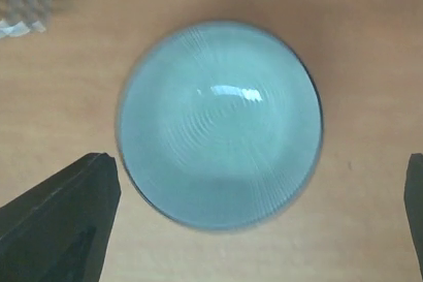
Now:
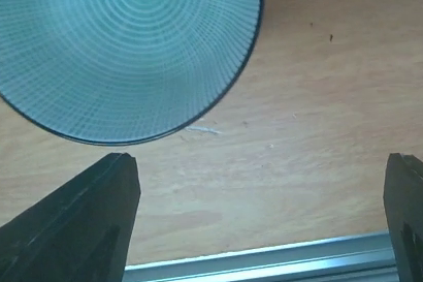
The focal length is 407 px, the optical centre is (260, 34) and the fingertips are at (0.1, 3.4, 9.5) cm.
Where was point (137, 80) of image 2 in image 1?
[213, 181]
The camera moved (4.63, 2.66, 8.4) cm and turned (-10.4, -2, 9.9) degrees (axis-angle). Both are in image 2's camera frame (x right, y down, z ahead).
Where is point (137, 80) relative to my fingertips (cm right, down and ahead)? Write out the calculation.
Same point in image 1: (213, 181)
Lens distortion: small
With the camera's turn undone = (213, 181) rotated by (10.4, 2, -9.9) degrees = (248, 106)
Shift in x = 248 - 137 = 111 px
Pixels from centre = 248 - 260 = -12 px
Depth = (focal length · move right - pixels from centre · move ahead) / shift = (407 · 4.63 - (-12) · 8.4) / 111 = (1884.41 - (-100.8)) / 111 = 1985.21 / 111 = 17.9 cm
Right of the camera = (x - centre x) · depth / focal length = (137 - 260) · 17.9 / 407 = -5.4 cm
Down from the camera = (y - centre y) · depth / focal length = (80 - 34) · 17.9 / 407 = 2.0 cm
Offset = (right, down, depth) - fingertips = (-5.4, 2.0, 17.9) - (0.1, 3.4, 9.5) = (-5.5, -1.4, 8.4) cm
If I closed now, would that point be between the fingertips? no
